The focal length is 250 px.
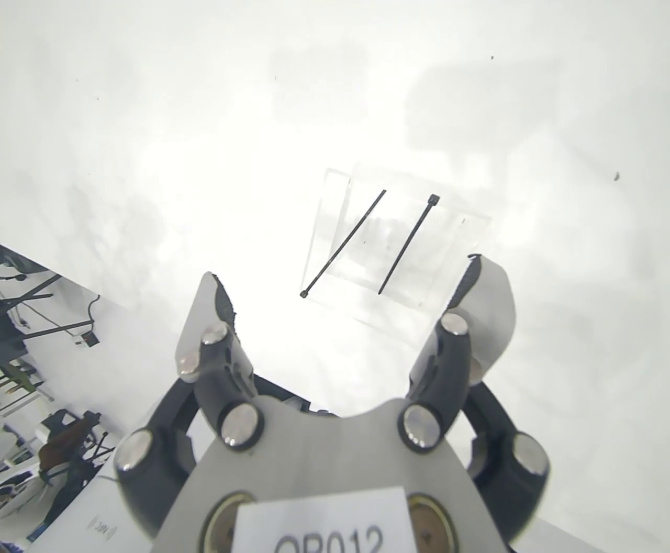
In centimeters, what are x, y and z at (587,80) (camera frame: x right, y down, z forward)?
(12.4, -9.3, 11.7)

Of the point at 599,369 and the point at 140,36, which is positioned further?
the point at 140,36

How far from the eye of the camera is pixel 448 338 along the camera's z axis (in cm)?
7.8

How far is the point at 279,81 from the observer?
0.165 meters

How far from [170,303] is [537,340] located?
1.279 ft

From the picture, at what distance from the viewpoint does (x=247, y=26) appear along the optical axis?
0.158m

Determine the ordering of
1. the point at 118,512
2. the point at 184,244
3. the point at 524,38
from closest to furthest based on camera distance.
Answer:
the point at 524,38 < the point at 184,244 < the point at 118,512

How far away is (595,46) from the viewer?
0.367 feet

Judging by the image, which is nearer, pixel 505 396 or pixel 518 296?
pixel 518 296

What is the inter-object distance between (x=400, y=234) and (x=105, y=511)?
1.741 ft

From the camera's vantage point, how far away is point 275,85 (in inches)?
6.56

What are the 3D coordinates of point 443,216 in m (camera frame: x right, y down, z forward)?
(0.071, -0.034, 0.163)

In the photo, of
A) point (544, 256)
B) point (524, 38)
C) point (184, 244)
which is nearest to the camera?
point (524, 38)

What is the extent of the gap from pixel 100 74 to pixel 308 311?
294 mm

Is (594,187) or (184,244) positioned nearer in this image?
(594,187)

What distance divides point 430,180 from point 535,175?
0.058 metres

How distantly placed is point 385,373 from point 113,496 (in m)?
0.441

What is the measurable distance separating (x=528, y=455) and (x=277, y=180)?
0.205 m

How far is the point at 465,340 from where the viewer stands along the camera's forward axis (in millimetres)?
77

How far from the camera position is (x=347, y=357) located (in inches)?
9.43

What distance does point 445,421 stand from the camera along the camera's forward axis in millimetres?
62

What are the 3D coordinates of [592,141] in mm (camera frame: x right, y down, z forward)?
(134, -66, 125)

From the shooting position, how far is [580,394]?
0.175 metres
